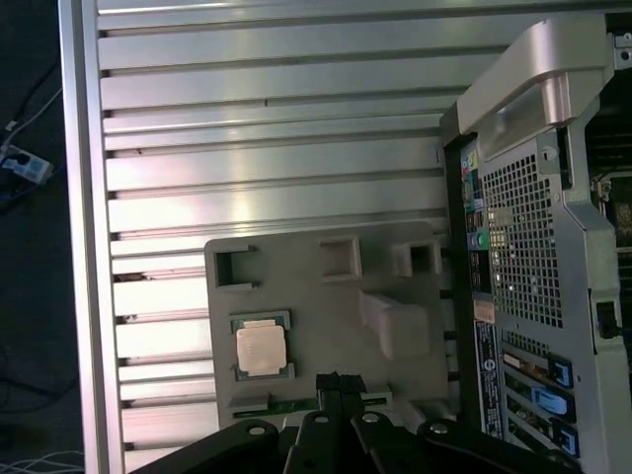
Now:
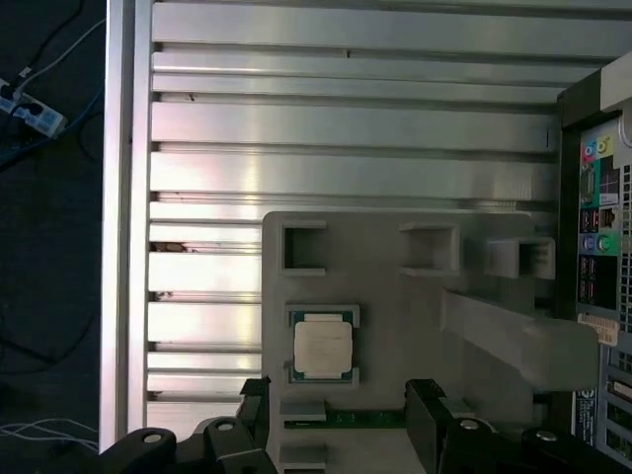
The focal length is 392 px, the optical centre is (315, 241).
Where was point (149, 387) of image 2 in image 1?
[122, 397]
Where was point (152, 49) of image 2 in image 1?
[103, 116]
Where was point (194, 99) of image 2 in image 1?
[141, 153]
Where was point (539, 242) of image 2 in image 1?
[427, 244]
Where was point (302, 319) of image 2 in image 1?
[242, 326]
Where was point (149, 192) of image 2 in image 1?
[109, 233]
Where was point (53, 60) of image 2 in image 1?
[37, 112]
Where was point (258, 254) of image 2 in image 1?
[204, 276]
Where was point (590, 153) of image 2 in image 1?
[465, 166]
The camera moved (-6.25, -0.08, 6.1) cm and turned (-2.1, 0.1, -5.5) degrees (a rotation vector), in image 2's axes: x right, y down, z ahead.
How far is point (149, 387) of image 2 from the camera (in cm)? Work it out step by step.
Match in image 1: (122, 397)
Lens distortion: small
Corrected for the turn = (122, 397) rotated by (2.1, -0.1, 5.5) degrees = (110, 362)
Parallax in x = 110 − 149 = -39 px
Pixels from centre = 110 − 315 = -205 px
Depth = (focal length × move right − pixels from centre × move ahead) ÷ parallax = (392 × (-6.25) − (-205) × 6.1) ÷ (-39) = (-2450 − (-1250.5)) ÷ (-39) = -1199.5 ÷ (-39) = 30.8 cm
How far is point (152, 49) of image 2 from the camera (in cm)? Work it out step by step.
Match in image 1: (103, 116)
Lens distortion: small
Corrected for the turn = (103, 116) rotated by (2.1, -0.1, 5.5) degrees = (113, 80)
Parallax in x = 113 − 152 = -39 px
Pixels from centre = 113 − 315 = -202 px
Depth = (focal length × move right − pixels from centre × move ahead) ÷ parallax = (392 × (-6.25) − (-202) × 6.1) ÷ (-39) = (-2450 − (-1232.2)) ÷ (-39) = -1217.8 ÷ (-39) = 31.2 cm
